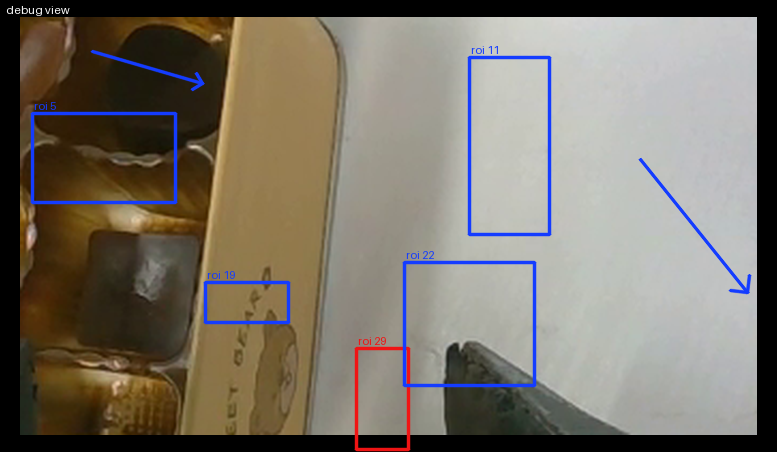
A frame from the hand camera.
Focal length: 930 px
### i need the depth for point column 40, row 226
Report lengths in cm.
approximately 19.5 centimetres

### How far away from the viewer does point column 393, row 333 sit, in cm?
approximately 21.7 centimetres

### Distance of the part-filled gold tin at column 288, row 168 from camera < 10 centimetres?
no

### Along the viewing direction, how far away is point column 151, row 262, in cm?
approximately 20.5 centimetres

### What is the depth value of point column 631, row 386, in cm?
approximately 20.3 centimetres

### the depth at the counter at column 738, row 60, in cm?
approximately 21.1 centimetres

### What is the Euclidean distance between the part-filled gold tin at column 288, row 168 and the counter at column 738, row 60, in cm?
approximately 9.8 centimetres

